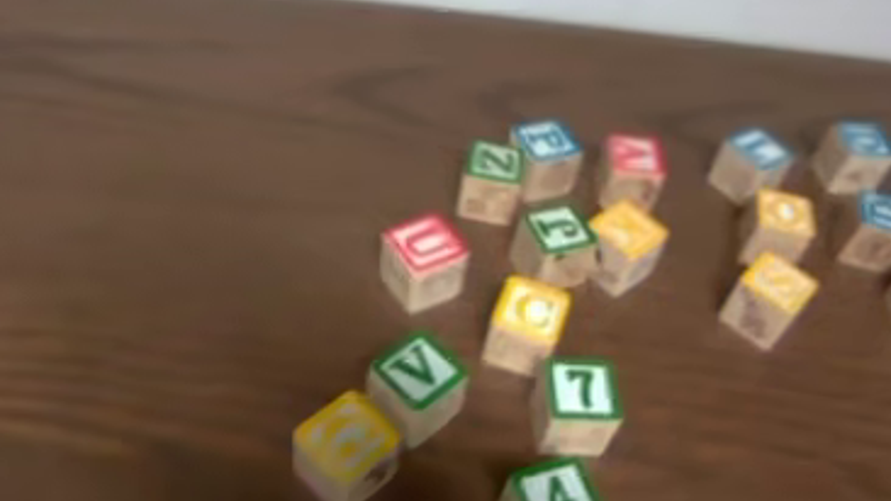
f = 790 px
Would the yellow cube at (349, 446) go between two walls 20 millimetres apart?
nope
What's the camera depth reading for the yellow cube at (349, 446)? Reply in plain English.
From the lens, the yellow cube at (349, 446) is about 299 millimetres away.
